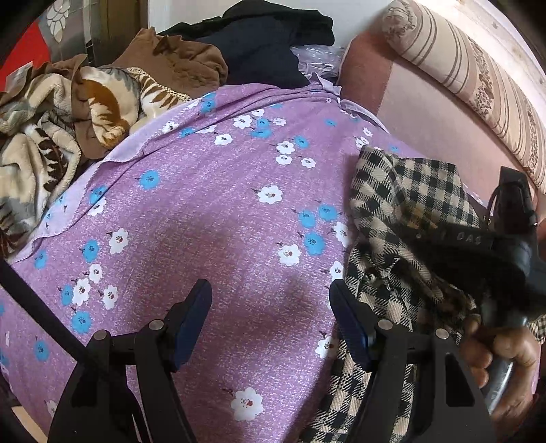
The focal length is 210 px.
pixel (339, 269) depth value ... 0.17 metres
farther target (pixel (218, 369), pixel (107, 172)) ... pixel (107, 172)
measured depth of pixel (358, 290) ... 0.16 metres
d(pixel (218, 369), pixel (137, 174)) ... 0.20 metres
